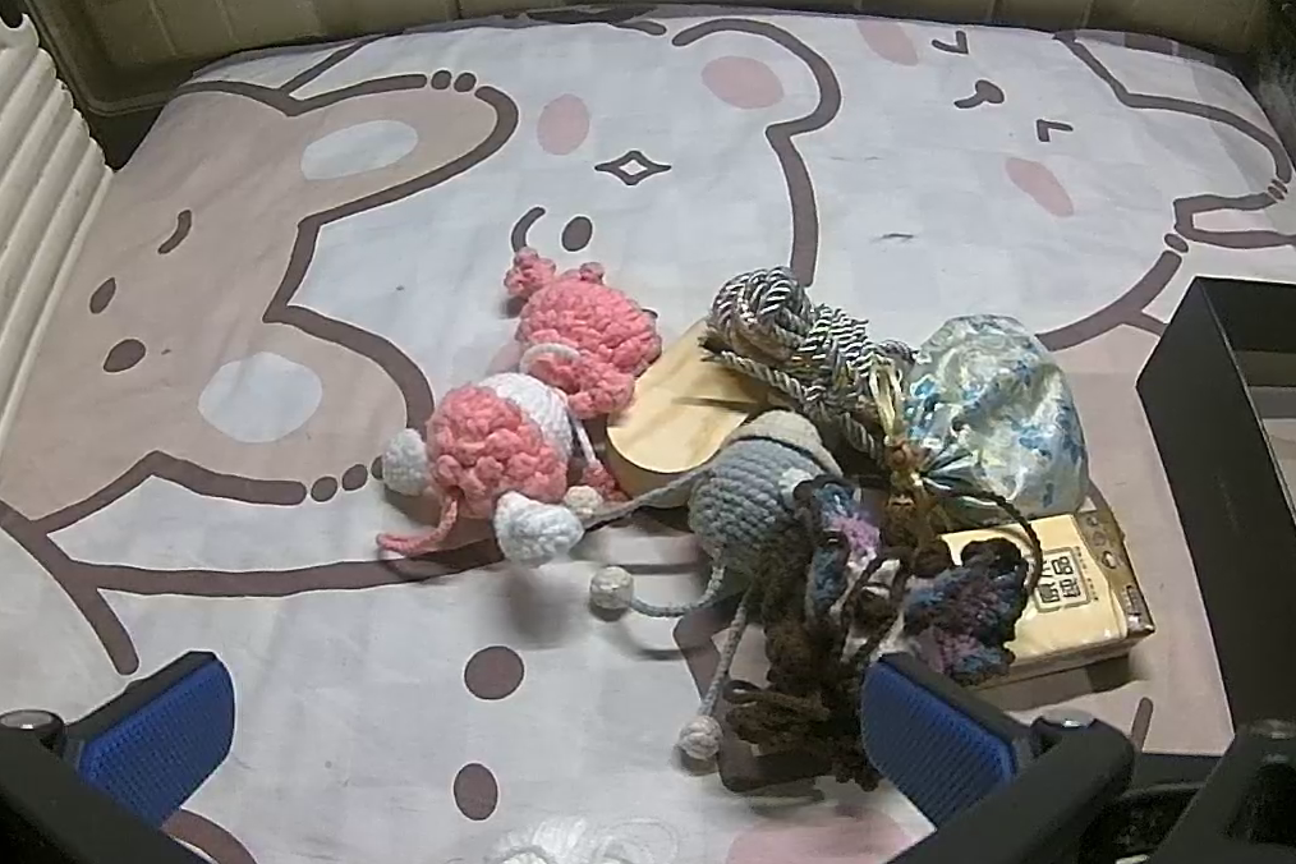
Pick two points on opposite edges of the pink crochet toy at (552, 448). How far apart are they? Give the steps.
Physical span ≈ 7.0 cm
Opposite edges: (460, 387), (615, 491)
Span in the image = √((615 - 460)² + (491 - 387)²) = 187 px
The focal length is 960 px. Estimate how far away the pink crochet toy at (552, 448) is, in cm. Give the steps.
Depth = focal length × physical span / span in the image = 960 × 7.0 / 187 = 35.9 cm
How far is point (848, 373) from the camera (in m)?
0.34
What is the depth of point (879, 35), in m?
0.52
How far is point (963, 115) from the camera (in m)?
0.48
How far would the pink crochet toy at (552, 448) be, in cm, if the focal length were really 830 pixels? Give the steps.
Depth = focal length × physical span / span in the image = 830 × 7.0 / 187 = 31.1 cm
